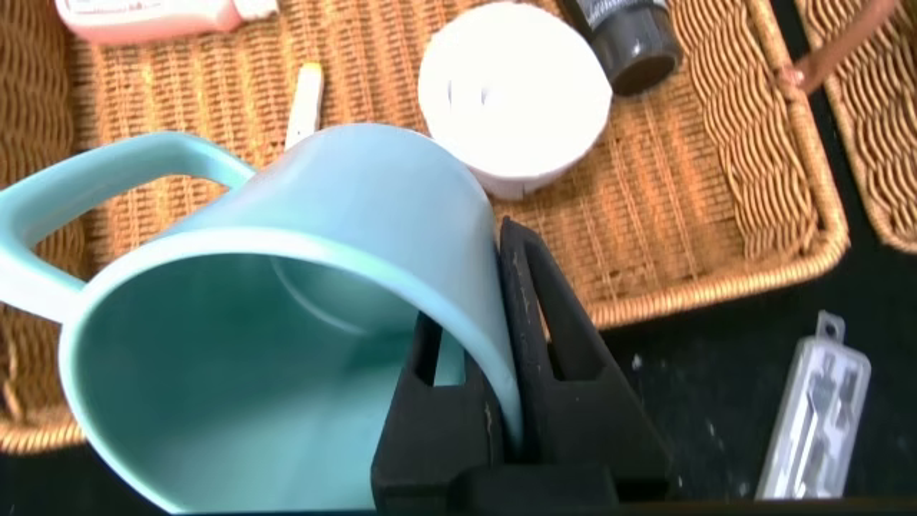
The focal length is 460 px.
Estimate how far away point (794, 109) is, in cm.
23.0
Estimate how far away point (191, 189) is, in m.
0.274
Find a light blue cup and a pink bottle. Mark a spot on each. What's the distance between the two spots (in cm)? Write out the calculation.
Light blue cup: pixel (239, 327), depth ≈ 12.8 cm
Pink bottle: pixel (116, 22), depth ≈ 26.2 cm
Gap in the image plane ≈ 20.2 cm
Depth gap = 26.2 - 12.8 = 13.4 cm
Straight-line distance = √(gap in the image plane² + depth gap²) = √(20.2² + 13.4²) = 24.2 cm
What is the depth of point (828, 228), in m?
0.221
